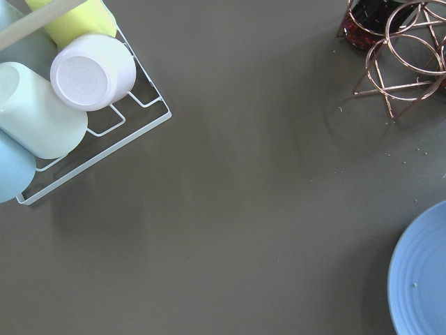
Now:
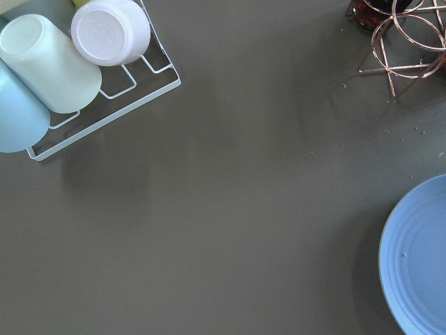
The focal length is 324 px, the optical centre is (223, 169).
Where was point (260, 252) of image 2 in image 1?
[263, 291]
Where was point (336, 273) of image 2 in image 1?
[345, 309]
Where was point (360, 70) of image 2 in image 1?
[356, 92]
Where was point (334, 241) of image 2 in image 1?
[340, 275]
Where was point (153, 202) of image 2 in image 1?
[148, 242]
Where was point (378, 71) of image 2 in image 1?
[374, 92]
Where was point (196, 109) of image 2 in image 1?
[189, 141]
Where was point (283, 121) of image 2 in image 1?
[279, 149]
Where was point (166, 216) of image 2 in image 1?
[163, 256]
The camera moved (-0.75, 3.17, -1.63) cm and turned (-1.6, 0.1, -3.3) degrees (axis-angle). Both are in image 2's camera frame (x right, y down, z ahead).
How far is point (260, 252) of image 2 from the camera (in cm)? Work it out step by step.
Same point in image 1: (263, 291)
Lens distortion: small
Corrected for the turn = (263, 291) rotated by (1.6, -0.1, 3.3) degrees = (255, 283)
Shift in y = 283 − 252 = 31 px
Pixels from centre = 283 − 169 = 114 px
Depth = (focal length × move down − pixels from centre × move ahead) ÷ shift = (324 × 3.17 − 114 × (-1.63)) ÷ 31 = (1027.08 − (-185.82)) ÷ 31 = 1212.9 ÷ 31 = 39.1 cm
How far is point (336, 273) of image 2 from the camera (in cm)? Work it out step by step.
Same point in image 1: (345, 309)
Lens distortion: small
Corrected for the turn = (345, 309) rotated by (1.6, -0.1, 3.3) degrees = (335, 305)
Shift in y = 305 − 273 = 32 px
Pixels from centre = 305 − 169 = 136 px
Depth = (focal length × move down − pixels from centre × move ahead) ÷ shift = (324 × 3.17 − 136 × (-1.63)) ÷ 32 = (1027.08 − (-221.68)) ÷ 32 = 1248.76 ÷ 32 = 39.0 cm
